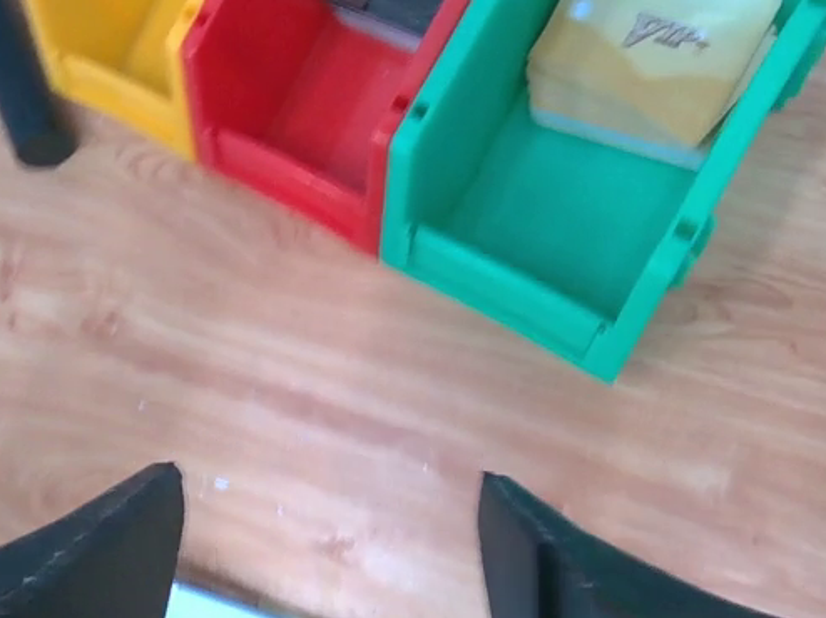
The red bin @ x=301, y=84 sits twelve inches from the gripper's fingertips.
The yellow bin @ x=109, y=40 sits fifteen inches from the gripper's fingertips.
The square green plastic bin @ x=552, y=226 sits nine inches from the gripper's fingertips.
